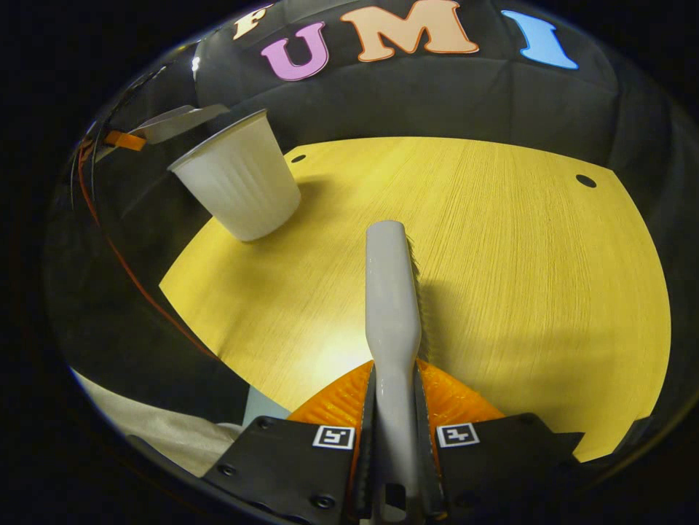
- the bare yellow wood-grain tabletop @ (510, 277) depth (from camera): 7.6 in
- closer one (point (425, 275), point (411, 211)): Point (425, 275)
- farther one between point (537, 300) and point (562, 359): Point (537, 300)
